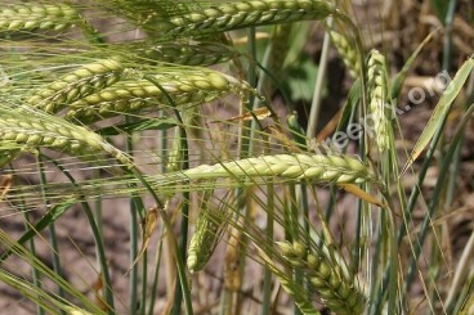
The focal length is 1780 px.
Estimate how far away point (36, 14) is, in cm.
68.0
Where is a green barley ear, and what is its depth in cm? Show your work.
Location: (229, 14)
Edges: (126, 12), (335, 9)
Apparent size = √((335 − 126)² + (12 − 9)²) = 209 px
Actual size ≈ 7.8 cm
Distance = focal length × actual size ÷ apparent size = 1780 × 7.8 ÷ 209 = 66.4 cm
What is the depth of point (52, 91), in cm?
65.7
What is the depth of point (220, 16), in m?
0.67
